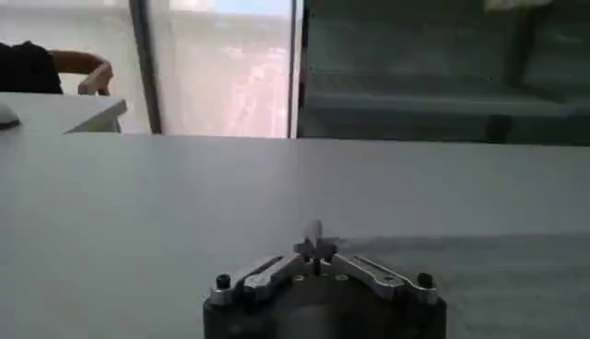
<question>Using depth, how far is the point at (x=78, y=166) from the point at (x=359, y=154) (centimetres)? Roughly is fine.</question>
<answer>About 33 cm.</answer>
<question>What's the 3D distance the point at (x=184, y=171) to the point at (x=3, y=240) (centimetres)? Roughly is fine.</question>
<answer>About 16 cm.</answer>
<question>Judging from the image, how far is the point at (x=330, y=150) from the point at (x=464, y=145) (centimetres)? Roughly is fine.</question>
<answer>About 21 cm.</answer>
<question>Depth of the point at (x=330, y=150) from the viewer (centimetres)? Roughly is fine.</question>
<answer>About 41 cm.</answer>
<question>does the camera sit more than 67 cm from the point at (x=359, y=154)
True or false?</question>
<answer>False.</answer>
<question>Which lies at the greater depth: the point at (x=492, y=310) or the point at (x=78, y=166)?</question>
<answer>The point at (x=78, y=166).</answer>
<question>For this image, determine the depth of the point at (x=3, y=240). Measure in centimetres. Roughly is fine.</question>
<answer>About 23 cm.</answer>
